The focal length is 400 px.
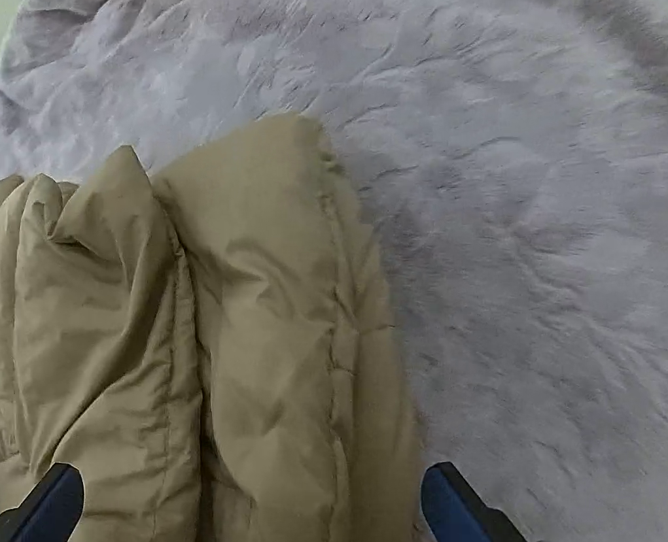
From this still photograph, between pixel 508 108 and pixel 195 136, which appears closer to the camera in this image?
pixel 508 108

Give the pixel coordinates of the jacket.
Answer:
(195, 378)

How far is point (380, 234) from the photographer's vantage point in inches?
7.45

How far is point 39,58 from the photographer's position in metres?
0.505

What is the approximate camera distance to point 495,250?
0.160 meters

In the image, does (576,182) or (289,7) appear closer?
(576,182)

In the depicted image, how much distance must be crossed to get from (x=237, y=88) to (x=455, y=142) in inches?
6.21

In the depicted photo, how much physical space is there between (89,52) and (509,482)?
0.650 meters

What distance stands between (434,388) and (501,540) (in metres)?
0.099

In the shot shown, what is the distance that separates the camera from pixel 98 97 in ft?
1.199

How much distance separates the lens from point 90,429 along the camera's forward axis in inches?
5.08

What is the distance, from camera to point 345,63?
210 mm

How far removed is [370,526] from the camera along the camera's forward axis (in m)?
0.130

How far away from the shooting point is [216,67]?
269mm

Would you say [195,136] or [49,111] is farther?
[49,111]

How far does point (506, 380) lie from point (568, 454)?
4.2cm

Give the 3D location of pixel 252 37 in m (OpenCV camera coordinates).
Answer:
(-0.048, -0.172, 0.254)

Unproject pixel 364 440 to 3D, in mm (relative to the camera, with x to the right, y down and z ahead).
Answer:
(13, 61, 138)
